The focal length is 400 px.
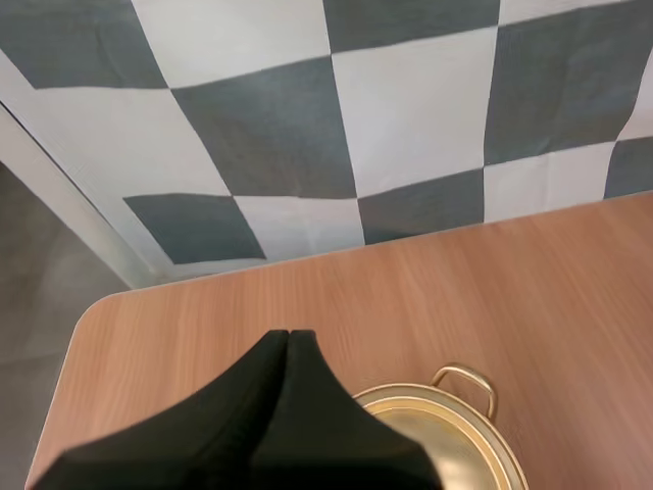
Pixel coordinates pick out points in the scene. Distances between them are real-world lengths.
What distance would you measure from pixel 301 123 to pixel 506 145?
237 mm

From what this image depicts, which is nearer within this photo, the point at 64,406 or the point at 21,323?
the point at 64,406

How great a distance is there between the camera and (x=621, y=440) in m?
0.345

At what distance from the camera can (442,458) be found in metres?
0.319

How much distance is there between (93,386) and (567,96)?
62.2 cm

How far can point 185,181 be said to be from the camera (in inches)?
18.87

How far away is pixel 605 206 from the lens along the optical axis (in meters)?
0.499

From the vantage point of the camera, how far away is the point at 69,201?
0.499 m

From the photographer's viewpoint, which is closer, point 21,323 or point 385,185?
point 385,185

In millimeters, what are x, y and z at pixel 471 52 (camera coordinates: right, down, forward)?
(134, -186, 381)

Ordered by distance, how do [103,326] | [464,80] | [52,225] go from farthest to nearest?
1. [52,225]
2. [103,326]
3. [464,80]

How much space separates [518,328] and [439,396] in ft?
0.491

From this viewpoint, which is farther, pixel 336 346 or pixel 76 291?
pixel 76 291

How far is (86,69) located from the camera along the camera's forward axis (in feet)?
1.213

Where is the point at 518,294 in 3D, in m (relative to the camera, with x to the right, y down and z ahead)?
(0.208, 0.057, 0.445)

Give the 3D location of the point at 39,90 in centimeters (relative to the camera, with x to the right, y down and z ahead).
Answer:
(-29.4, -15.4, 39.2)

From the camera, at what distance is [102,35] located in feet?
1.130

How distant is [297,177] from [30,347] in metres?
1.496

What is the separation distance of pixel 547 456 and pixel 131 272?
0.585m

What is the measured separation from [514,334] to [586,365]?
6.9 centimetres

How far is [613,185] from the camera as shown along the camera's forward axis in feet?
1.631

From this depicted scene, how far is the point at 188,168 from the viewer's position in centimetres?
46.3

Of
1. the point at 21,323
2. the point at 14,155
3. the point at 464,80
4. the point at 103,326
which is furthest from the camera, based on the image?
the point at 21,323
